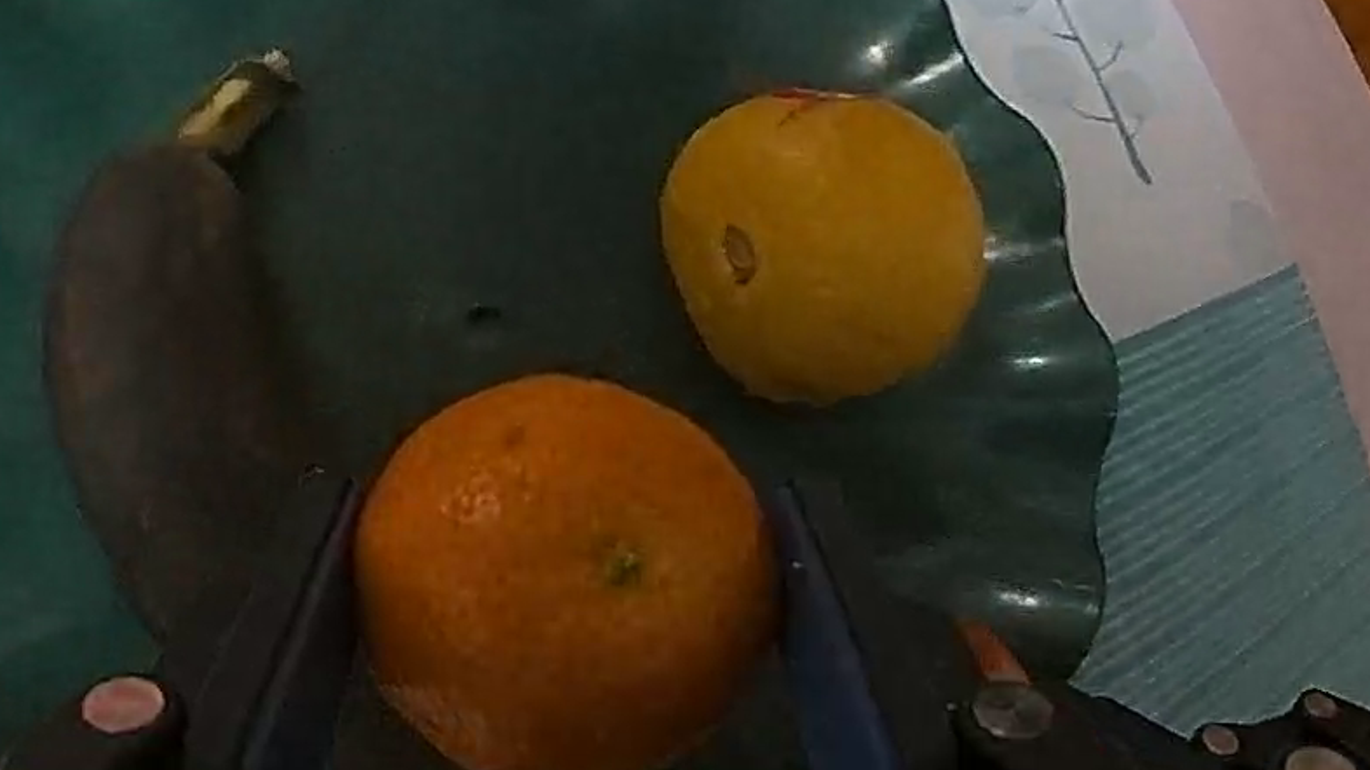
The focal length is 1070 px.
- Does the left side of the frame lie nearer to the blackened banana at [164, 340] than the right side does?
- Yes
- Suppose a radar at the camera lens pinged once. Would the echo off the orange tangerine at [560, 608] arrive before the echo off the yellow-orange citrus fruit at [820, 251]?
- Yes
- An instruction says 'move ___ from the yellow-orange citrus fruit at [820, 251] to reach the orange tangerine at [560, 608]' in the camera's view. Which word would make it wrong, left or right?
- Right
- Suppose the blackened banana at [164, 340] is rotated so it points at the orange tangerine at [560, 608]. Does it then point left or right in the camera's view?
- Right
